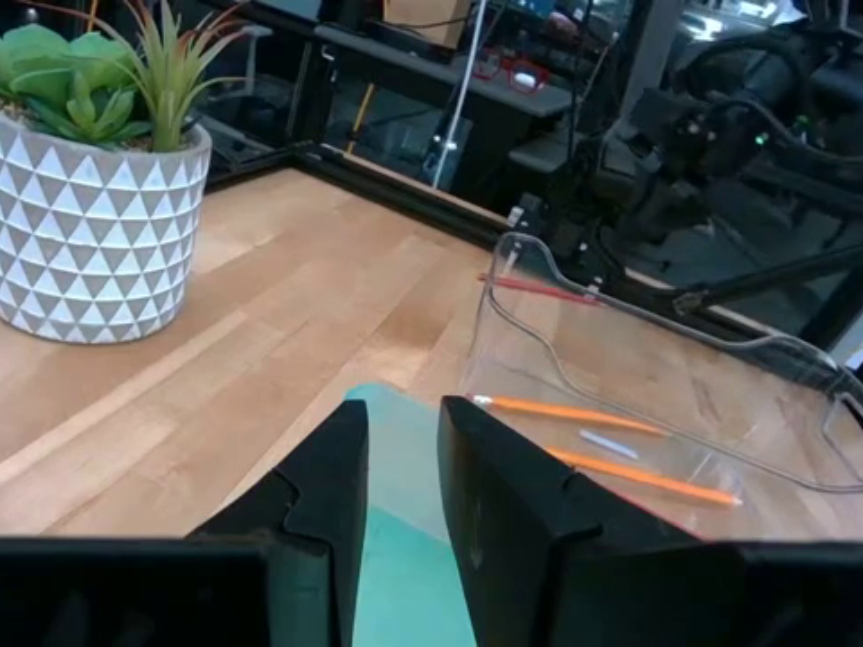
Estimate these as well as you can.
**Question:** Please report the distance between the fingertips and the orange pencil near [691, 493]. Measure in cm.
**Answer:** 38.0 cm

